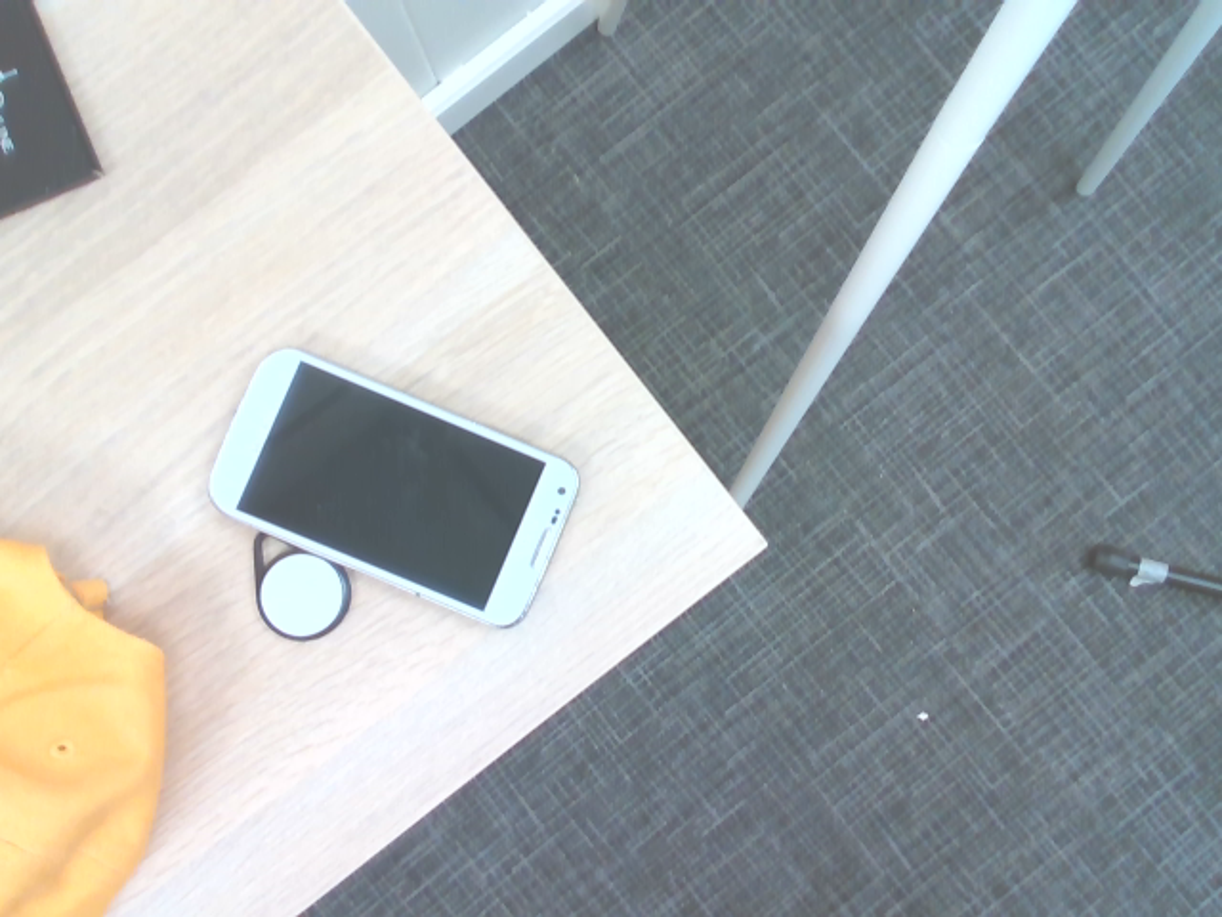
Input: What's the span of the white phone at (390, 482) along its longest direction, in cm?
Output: I'd guess 13.0cm.
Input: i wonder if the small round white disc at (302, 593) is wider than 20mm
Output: yes
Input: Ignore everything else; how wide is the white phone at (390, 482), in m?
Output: The white phone at (390, 482): about 0.067m.
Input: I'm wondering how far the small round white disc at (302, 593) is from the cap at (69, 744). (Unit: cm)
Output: About 9.0cm apart.
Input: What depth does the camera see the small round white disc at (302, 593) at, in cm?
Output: Depth: 42.9cm.
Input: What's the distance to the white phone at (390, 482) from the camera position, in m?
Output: 0.426m or so.
